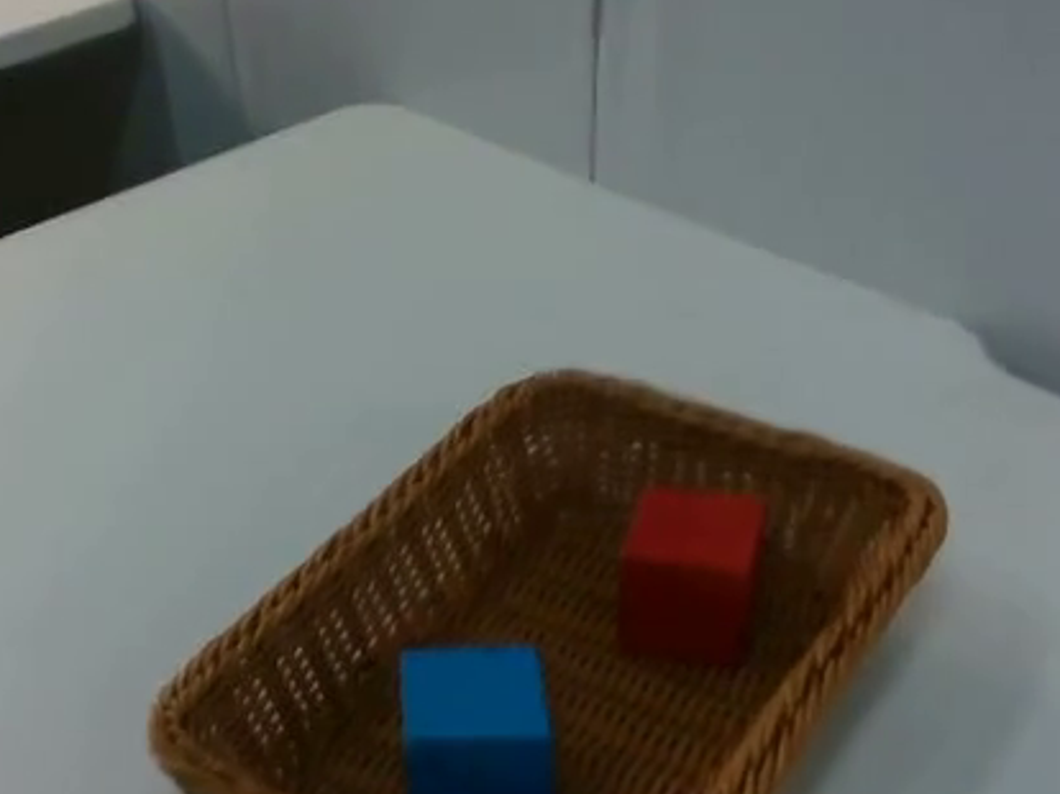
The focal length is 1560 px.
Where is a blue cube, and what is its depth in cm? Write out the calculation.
Location: (480, 746)
Edge pixels: (404, 752), (552, 742)
Size in the image = √((552 - 404)² + (752 - 742)²) = 148 px
True size ≈ 5.0 cm
Distance = focal length × true size / size in the image = 1560 × 5.0 / 148 = 52.7 cm
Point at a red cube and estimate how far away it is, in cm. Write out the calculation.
Location: (690, 562)
Edge pixels: (678, 660), (698, 492)
Size in the image = √((698 - 678)² + (660 - 492)²) = 169 px
True size ≈ 6.7 cm
Distance = focal length × true size / size in the image = 1560 × 6.7 / 169 = 61.8 cm
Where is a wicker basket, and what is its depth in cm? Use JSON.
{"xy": [490, 546], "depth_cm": 67.6}
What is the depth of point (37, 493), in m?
0.762
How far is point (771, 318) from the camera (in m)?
0.851
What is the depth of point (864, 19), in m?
0.795
